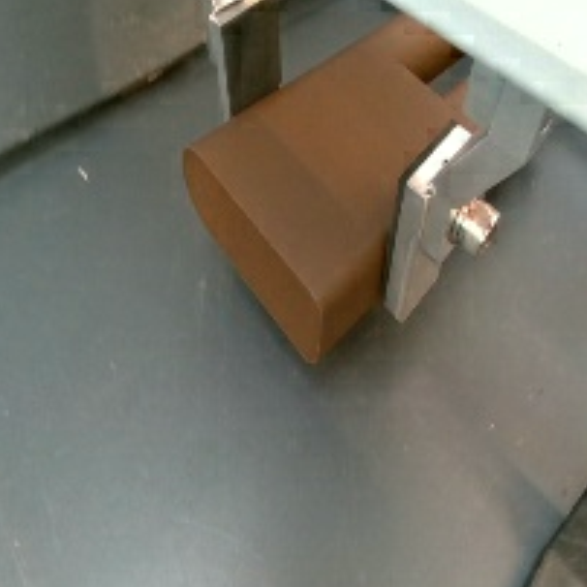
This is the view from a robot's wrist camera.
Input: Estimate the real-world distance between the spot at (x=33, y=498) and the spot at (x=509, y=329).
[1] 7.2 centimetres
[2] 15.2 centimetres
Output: 2
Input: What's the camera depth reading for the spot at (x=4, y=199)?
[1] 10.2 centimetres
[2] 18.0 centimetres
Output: 2
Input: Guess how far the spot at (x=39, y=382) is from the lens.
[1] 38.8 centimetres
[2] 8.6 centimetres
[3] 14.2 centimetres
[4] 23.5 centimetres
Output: 3
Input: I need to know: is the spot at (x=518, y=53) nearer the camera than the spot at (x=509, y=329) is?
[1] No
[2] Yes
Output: 2
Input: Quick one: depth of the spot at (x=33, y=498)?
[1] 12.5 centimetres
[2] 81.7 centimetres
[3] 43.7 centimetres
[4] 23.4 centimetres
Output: 1
